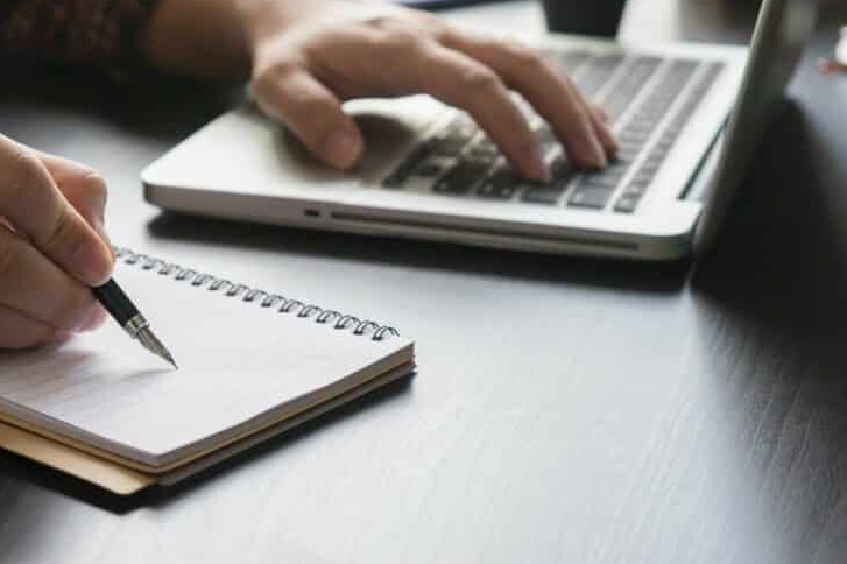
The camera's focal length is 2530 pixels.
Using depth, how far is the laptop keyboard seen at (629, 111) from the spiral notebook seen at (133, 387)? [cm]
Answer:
Approx. 33.1 cm
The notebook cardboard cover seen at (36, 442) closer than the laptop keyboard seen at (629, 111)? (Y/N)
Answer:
Y
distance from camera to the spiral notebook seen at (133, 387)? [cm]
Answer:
Approx. 74.8 cm
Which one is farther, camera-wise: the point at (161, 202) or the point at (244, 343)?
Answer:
The point at (161, 202)
